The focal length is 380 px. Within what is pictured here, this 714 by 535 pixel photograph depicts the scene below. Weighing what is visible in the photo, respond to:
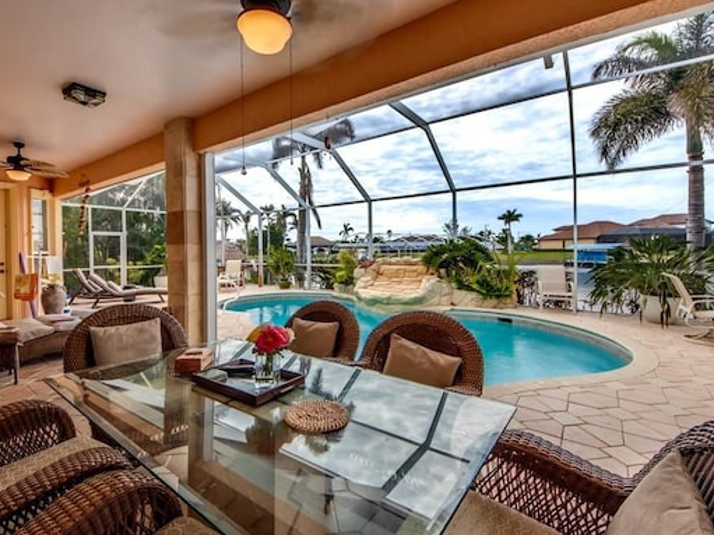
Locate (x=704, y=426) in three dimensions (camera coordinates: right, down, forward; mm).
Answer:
(898, 414, 1073)

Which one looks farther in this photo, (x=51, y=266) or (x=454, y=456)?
(x=51, y=266)

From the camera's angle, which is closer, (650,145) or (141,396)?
(141,396)

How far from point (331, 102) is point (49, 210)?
7.23 metres

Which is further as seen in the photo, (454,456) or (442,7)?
(442,7)

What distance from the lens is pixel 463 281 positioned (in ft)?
28.2

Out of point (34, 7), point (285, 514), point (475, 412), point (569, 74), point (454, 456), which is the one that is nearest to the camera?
point (285, 514)

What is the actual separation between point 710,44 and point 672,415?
5.35 metres

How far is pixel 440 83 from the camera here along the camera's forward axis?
2.66 metres

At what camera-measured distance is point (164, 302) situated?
359 inches

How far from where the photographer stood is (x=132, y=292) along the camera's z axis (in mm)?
8332

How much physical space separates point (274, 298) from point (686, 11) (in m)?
9.18

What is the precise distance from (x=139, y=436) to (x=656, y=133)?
852cm

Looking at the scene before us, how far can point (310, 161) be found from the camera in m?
9.37

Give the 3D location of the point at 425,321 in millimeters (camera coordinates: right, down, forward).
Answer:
(395, 322, 2298)

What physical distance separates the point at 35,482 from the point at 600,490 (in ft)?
5.58

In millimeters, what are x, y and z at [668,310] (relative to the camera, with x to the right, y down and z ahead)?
(4830, 674, 6388)

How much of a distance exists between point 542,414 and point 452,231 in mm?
6439

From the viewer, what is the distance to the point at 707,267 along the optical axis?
21.1 feet

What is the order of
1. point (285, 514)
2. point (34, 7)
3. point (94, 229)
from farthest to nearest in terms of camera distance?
1. point (94, 229)
2. point (34, 7)
3. point (285, 514)

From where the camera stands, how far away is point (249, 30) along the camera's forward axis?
1.95 m

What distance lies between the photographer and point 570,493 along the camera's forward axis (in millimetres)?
1270

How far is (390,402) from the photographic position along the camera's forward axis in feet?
5.65
